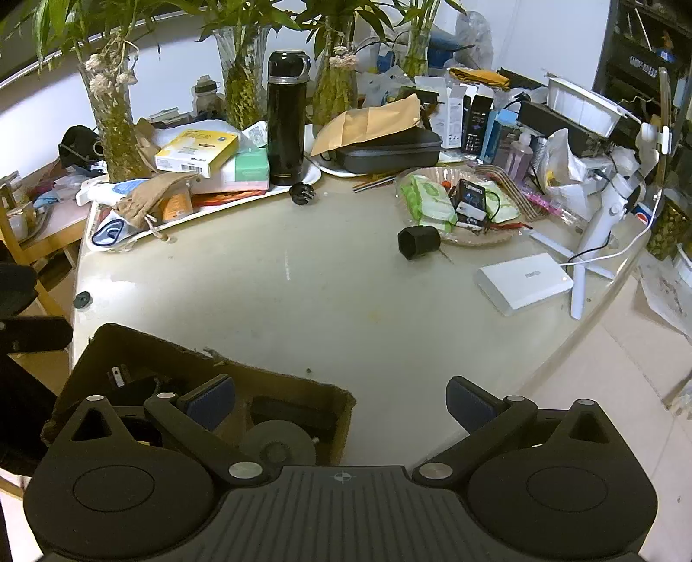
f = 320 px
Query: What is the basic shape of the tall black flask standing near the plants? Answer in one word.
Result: Cylindrical
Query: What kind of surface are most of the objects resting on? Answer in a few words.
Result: A cluttered, cream-coloured table
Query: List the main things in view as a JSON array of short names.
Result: ["black flask", "glass vases with green plants", "open cardboard box", "yellow and white box", "green box", "white power bank-like device", "white tripod", "white plastic tub", "black gripper"]
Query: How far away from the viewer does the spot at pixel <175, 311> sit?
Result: 0.356 m.
